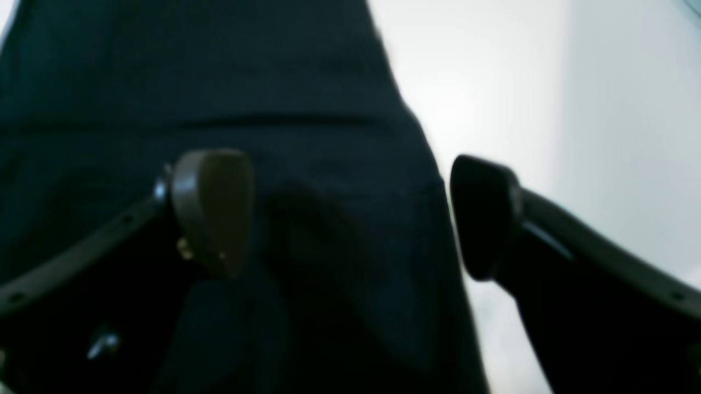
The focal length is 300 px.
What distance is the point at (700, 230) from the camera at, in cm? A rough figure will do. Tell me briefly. Relative to the camera, the point at (700, 230) sits at a depth of 17cm.
